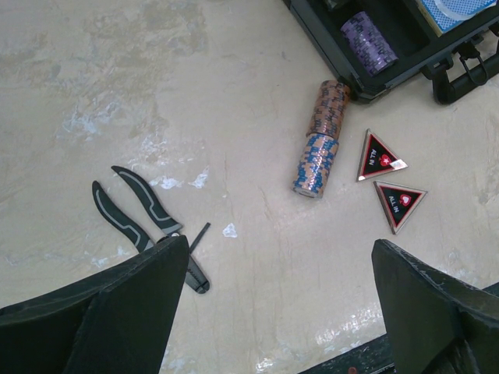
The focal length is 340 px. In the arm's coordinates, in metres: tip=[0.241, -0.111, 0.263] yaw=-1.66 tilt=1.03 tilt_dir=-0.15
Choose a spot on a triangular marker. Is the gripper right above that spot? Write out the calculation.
Triangular marker: pixel (380, 161)
Where the gripper would land: (266, 249)
Error right in the image ≈ 0.141 m
Error up in the image ≈ 0.110 m
Image right, in the arm's axes = (cos(yaw), sin(yaw)) = (cos(-1.66), sin(-1.66)) = (-0.089, -0.996)
Image up, in the arm's axes = (-sin(yaw), cos(yaw)) = (0.996, -0.089)
Move = error right × image right + error up × image up = 0.141 × (-0.089, -0.996) + 0.110 × (0.996, -0.089) = (0.097, -0.150) m
Target = tip + move = (0.241, -0.111) + (0.097, -0.150) = (0.338, -0.261) m
Distance to move = √(0.097² + (-0.150)²) = 0.179 m
Lined up (within 0.02 m)? 0.179 ≥ 0.02, so no
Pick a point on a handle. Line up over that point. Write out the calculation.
Handle: pixel (139, 186)
Where the gripper would land: (266, 249)
Error right in the image ≈ -0.146 m
Error up in the image ≈ 0.069 m
Image right, in the arm's axes = (cos(yaw), sin(yaw)) = (cos(-1.66), sin(-1.66)) = (-0.089, -0.996)
Image up, in the arm's axes = (-sin(yaw), cos(yaw)) = (0.996, -0.089)
Move = error right × image right + error up × image up = -0.146 × (-0.089, -0.996) + 0.069 × (0.996, -0.089) = (0.082, 0.139) m
Target = tip + move = (0.241, -0.111) + (0.082, 0.139) = (0.323, 0.028) m
Distance to move = √(0.082² + 0.139²) = 0.161 m
Lined up already (within 0.02 m)? 0.161 ≥ 0.02, so no
